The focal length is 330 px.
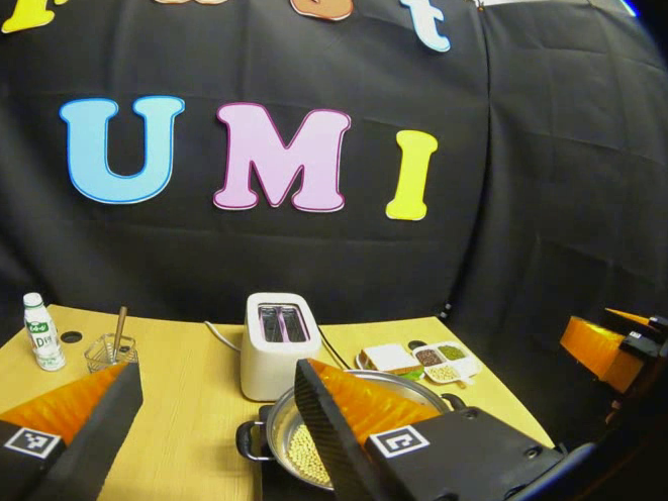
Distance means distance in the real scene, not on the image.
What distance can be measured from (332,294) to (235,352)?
38.1cm

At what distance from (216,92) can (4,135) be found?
0.62 meters

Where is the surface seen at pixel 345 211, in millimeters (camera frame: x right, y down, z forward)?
(34, -123, 920)

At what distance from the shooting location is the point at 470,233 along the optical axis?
3.707 feet

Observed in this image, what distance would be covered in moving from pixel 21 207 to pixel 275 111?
0.76m

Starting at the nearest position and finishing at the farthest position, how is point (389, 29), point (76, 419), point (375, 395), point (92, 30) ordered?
point (76, 419) < point (375, 395) < point (92, 30) < point (389, 29)

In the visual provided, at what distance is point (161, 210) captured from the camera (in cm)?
73.8

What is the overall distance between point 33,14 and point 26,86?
285mm

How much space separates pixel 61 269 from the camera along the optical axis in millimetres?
656

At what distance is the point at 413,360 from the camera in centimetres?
65.8

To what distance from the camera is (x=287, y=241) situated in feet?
2.93

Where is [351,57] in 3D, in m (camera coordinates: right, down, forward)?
(0.099, -0.604, 0.775)

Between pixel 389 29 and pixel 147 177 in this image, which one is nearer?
pixel 147 177

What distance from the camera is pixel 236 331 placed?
2.541 feet

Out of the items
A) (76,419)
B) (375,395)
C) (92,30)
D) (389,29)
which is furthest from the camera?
(389,29)

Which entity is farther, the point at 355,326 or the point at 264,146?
the point at 355,326

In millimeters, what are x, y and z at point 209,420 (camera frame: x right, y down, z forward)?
(-187, 357, 481)

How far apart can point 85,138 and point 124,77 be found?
217 mm

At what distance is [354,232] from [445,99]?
58.7 centimetres

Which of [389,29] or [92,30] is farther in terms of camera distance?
[389,29]

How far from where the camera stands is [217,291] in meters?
0.87

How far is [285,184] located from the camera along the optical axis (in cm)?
83.4

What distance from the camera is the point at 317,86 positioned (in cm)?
77.1
